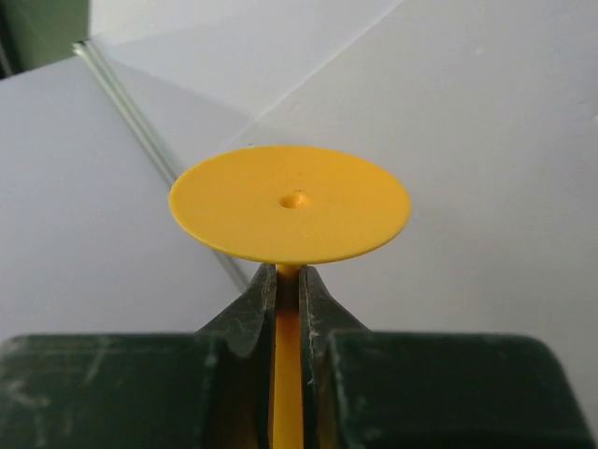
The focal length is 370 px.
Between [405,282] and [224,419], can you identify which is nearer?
[224,419]

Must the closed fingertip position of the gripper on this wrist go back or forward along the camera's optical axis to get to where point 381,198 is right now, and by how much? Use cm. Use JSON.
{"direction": "back", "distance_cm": 3.3}

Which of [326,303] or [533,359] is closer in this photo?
[533,359]

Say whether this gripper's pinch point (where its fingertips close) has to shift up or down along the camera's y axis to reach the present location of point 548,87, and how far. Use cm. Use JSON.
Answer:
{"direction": "up", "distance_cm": 10.2}

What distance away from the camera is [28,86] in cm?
71.2

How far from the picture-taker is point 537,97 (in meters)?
0.225

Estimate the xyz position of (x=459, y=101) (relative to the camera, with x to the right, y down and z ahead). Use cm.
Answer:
(11.9, -9.2, 26.3)

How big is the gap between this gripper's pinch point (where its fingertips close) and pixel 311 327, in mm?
67

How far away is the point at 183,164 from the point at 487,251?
1.917ft

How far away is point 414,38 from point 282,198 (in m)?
0.212

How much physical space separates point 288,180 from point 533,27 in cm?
18.9

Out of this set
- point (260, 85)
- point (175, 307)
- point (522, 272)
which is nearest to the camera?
point (522, 272)

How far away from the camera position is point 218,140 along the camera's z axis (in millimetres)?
571

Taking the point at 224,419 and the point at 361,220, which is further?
the point at 361,220

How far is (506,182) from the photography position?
0.270 m

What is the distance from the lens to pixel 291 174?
5.04 inches

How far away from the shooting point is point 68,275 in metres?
0.711

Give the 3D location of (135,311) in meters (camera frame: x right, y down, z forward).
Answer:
(-0.332, 0.174, 0.763)

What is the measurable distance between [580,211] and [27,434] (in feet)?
0.997

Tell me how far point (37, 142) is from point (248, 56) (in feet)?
1.771

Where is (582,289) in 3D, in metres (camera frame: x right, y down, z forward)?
(0.217, 0.046, 0.273)

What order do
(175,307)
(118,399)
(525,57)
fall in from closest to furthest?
1. (118,399)
2. (525,57)
3. (175,307)

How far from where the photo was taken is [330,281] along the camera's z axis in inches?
21.87

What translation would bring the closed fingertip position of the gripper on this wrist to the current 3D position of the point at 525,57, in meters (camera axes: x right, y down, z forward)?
(0.142, -0.121, 0.069)

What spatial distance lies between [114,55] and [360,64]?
571 mm

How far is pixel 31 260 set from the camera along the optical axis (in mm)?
683

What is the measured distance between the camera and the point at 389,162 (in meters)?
0.344
